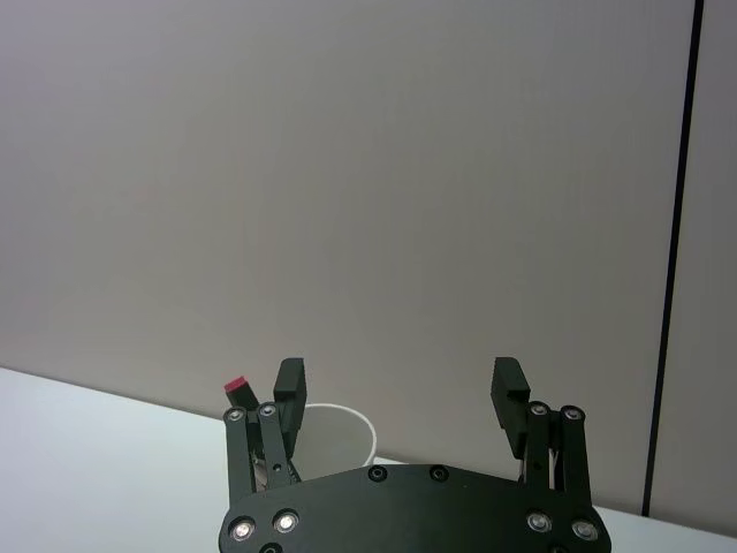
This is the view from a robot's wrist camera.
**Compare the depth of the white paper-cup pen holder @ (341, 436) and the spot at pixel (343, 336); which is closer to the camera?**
The white paper-cup pen holder @ (341, 436).

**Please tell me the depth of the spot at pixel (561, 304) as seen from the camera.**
Around 31.6 centimeters.

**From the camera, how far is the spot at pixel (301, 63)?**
Around 33.7 centimeters.

